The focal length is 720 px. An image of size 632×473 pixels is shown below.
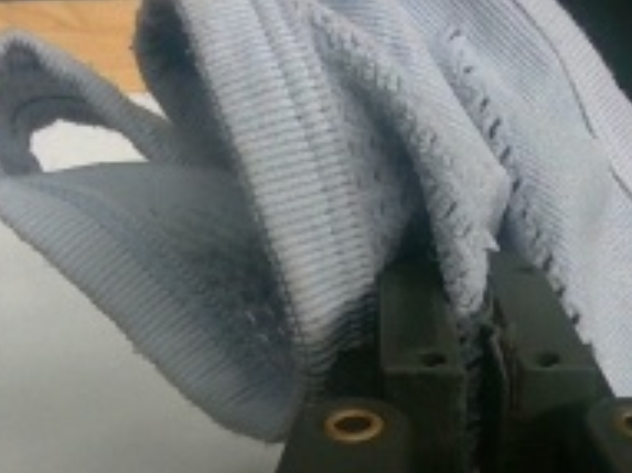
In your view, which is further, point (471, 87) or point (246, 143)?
point (471, 87)

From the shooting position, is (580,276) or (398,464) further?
(580,276)

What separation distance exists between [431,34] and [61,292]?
219 mm

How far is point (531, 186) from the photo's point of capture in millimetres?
116

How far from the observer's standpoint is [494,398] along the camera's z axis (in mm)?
83

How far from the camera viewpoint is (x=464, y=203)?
0.097 metres

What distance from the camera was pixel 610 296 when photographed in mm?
138

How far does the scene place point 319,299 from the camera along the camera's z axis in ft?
0.321

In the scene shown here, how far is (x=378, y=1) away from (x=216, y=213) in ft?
0.140

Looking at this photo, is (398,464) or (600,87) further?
(600,87)

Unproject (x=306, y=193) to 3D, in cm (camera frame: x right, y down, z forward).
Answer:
(-0.1, -0.6, 9.7)

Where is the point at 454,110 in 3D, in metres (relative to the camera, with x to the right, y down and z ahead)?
(0.022, -0.019, 0.111)

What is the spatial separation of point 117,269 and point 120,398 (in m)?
0.180

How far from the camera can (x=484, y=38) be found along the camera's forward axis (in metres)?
0.131

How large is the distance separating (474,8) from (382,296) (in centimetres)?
6.4

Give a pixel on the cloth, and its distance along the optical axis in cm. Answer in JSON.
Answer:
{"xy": [352, 140], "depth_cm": 9.9}

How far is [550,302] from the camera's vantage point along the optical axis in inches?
3.63

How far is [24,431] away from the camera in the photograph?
26.1 centimetres
